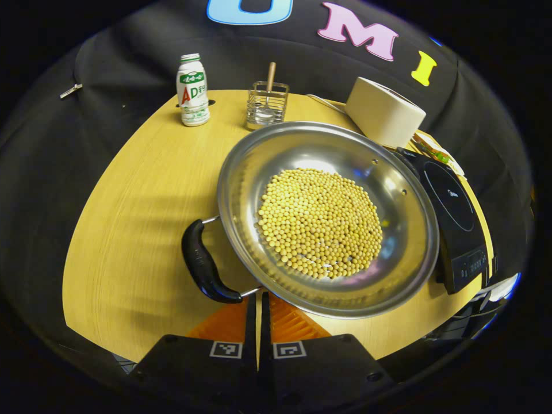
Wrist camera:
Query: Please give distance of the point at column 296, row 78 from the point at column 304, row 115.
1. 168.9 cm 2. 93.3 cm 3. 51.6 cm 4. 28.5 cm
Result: 4
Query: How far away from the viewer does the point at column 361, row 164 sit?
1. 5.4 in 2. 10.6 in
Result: 2
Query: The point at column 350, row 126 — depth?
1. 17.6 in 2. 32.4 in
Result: 1
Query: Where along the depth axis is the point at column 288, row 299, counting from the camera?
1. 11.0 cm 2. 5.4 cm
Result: 1
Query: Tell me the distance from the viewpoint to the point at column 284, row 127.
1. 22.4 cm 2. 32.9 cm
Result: 1
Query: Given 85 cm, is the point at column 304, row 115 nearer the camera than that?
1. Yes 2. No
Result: 1
